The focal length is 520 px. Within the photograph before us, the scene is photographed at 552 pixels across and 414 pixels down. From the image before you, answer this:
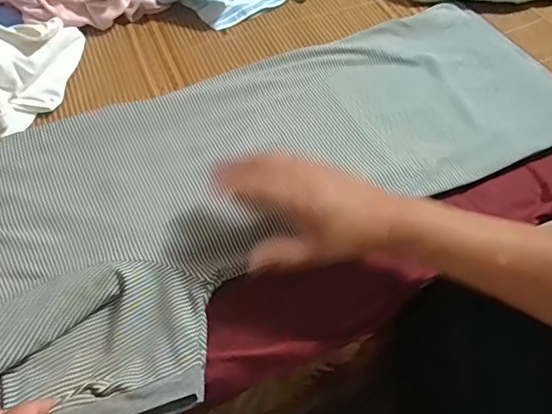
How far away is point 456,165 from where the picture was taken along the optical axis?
0.563 m

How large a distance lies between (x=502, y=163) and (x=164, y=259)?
0.370 m

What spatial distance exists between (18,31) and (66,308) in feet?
1.134

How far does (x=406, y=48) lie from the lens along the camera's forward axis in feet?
2.211

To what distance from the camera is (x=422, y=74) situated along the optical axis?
656 millimetres

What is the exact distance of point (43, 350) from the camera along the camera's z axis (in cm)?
45.6

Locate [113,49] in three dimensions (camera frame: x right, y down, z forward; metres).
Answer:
(-0.223, -0.216, 0.672)

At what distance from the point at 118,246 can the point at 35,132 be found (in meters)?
0.188

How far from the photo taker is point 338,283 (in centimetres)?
57.7

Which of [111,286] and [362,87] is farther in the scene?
[362,87]

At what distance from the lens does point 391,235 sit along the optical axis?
43.0cm

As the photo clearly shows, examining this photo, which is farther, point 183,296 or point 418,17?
point 418,17

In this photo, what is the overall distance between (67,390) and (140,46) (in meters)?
0.445

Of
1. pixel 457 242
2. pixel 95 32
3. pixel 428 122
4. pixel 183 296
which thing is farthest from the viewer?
pixel 95 32

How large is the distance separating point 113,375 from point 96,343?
0.034 m

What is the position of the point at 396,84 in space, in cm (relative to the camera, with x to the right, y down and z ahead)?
(14.9, -15.5, 64.3)

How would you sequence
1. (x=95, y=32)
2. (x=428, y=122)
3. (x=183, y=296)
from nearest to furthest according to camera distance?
1. (x=183, y=296)
2. (x=428, y=122)
3. (x=95, y=32)

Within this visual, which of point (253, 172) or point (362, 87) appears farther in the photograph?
point (362, 87)

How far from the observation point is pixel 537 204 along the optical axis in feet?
1.835

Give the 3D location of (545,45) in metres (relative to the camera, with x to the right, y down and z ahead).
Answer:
(0.359, -0.218, 0.698)

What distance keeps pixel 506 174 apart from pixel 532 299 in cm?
17.7

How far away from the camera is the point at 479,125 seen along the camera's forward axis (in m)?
0.593

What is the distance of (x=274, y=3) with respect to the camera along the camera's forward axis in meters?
0.728
